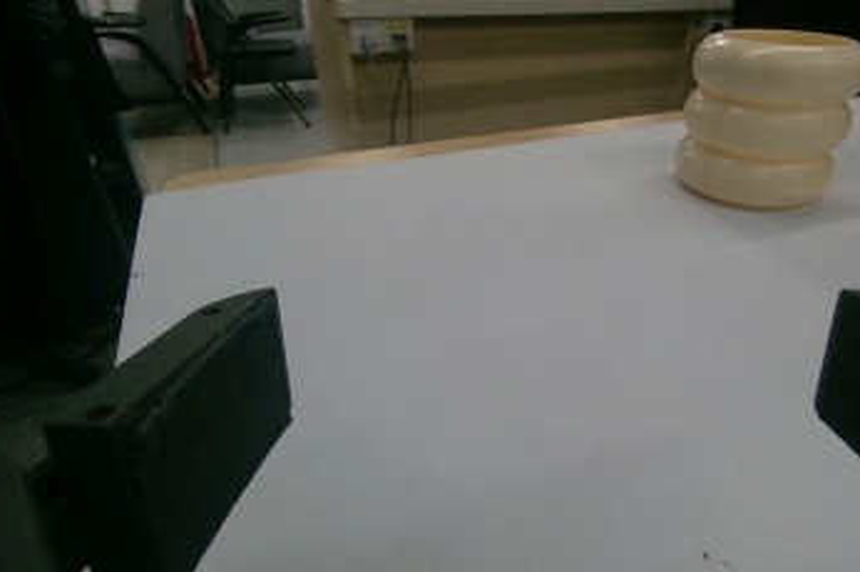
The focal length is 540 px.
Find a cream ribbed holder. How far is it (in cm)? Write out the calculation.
Pixel: (771, 118)
Opposite edges: (687, 104), (849, 131)
Size in the image = √((849 − 687)² + (131 − 104)²) = 164 px
Actual size ≈ 9.9 cm
Depth = focal length × actual size / size in the image = 540 × 9.9 / 164 = 32.6 cm
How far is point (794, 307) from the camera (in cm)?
25.9
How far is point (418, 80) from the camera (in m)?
1.519
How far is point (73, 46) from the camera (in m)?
1.135
